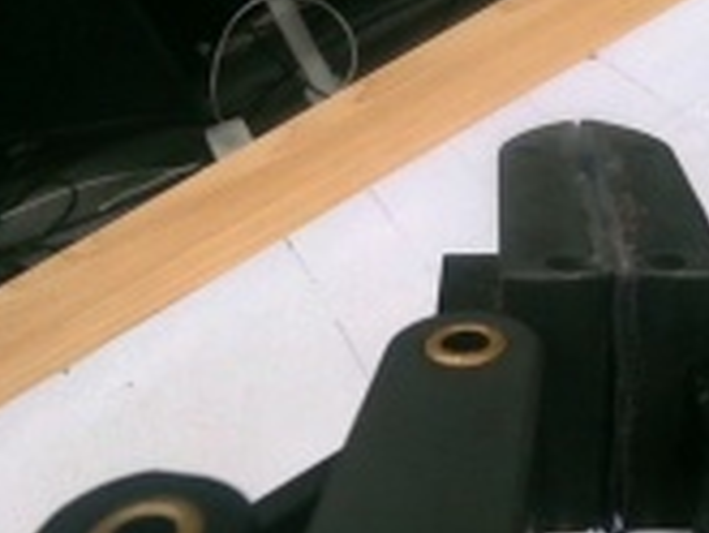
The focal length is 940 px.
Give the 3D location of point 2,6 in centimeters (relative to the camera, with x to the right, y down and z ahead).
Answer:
(-53.9, -40.9, 159.1)

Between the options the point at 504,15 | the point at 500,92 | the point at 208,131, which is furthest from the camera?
the point at 208,131

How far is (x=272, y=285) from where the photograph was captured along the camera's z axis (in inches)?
11.74

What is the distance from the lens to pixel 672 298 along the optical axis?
0.285 ft

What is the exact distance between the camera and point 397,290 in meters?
0.273

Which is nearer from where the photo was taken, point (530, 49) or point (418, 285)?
point (418, 285)

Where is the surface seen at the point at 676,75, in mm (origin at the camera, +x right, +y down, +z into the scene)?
(104, -62, 288)

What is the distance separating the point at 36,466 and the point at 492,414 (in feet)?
0.793

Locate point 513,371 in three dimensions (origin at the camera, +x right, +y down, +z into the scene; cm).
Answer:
(1.3, 0.9, 7.5)

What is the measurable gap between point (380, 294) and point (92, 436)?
9.1cm

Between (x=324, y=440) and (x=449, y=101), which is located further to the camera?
(x=449, y=101)

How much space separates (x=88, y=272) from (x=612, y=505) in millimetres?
317

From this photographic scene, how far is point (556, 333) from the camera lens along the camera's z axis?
9.0 centimetres

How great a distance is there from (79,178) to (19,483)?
167.1 cm

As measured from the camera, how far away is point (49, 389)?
309 millimetres

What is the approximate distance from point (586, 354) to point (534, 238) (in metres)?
0.014

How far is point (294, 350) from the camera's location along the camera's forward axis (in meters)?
0.275

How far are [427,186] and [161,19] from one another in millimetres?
1371

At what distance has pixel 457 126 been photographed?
35.1 centimetres

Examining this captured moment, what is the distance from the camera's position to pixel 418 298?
0.267m

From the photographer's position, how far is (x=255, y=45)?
168.7 cm

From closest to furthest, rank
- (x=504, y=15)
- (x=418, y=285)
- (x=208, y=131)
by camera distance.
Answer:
(x=418, y=285) → (x=504, y=15) → (x=208, y=131)

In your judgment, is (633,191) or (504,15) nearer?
(633,191)
